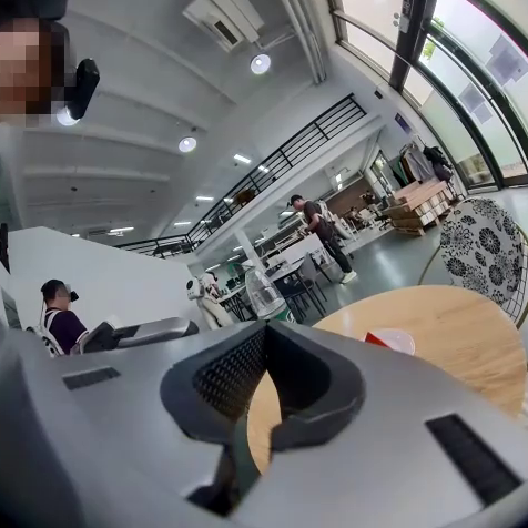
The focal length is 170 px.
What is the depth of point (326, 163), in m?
3.89
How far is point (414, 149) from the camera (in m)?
2.23
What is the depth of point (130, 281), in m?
2.67
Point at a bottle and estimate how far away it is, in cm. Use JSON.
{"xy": [268, 302], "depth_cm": 41.0}
